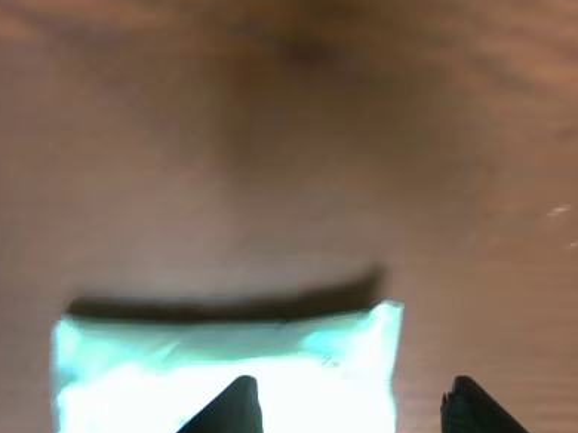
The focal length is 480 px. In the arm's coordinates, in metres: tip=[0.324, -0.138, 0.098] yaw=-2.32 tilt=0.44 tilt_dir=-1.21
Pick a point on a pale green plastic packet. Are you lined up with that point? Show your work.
Pale green plastic packet: pixel (140, 372)
Spot straight below the gripper: (293, 296)
Gap right in the picture ≈ -0.057 m
Gap up in the picture ≈ -0.021 m
Picture right, in the arm's axes = (cos(yaw), sin(yaw)) = (cos(-2.32), sin(-2.32)) = (-0.681, -0.732)
Picture up, in the arm's axes = (-sin(yaw), cos(yaw)) = (0.732, -0.681)
Move = gap right × picture right + gap up × picture up = -0.057 × (-0.681, -0.732) + (-0.021) × (0.732, -0.681) = (0.023, 0.056) m
New position = tip + move = (0.324, -0.138) + (0.023, 0.056) = (0.347, -0.082) m
Distance to move = √(0.023² + 0.056²) = 0.061 m
Lined up (within 0.02 m)? 0.061 ≥ 0.02, so no
